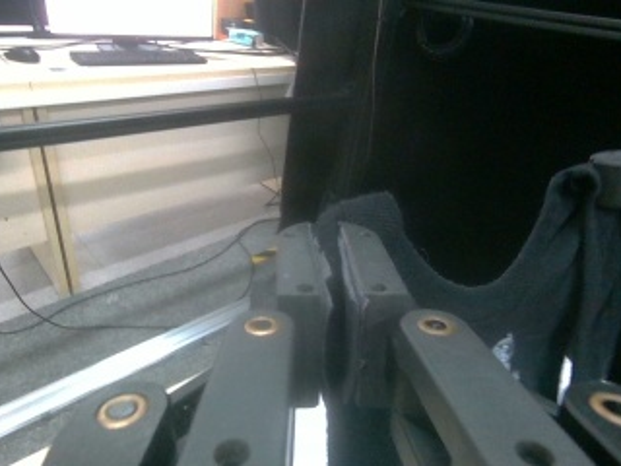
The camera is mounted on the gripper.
1. Tell me which of the spot at pixel (x=286, y=200) and the spot at pixel (x=78, y=220) is more distant from the lens.
the spot at pixel (x=286, y=200)
2. depth of the spot at pixel (x=84, y=332)
Report lengths in meters.
approximately 1.29 m
3. Tell me whether the spot at pixel (x=294, y=204) is closer to the camera than the spot at pixel (x=84, y=321). Write 1 for yes and 0 for no.
0
4. Not the pixel distance, the real one: how far is the spot at pixel (x=84, y=332) from the spot at pixel (x=84, y=321) (meters)?
approximately 0.05 m
5. The spot at pixel (x=565, y=129) is how far from the camera (meters)?
approximately 1.12 m
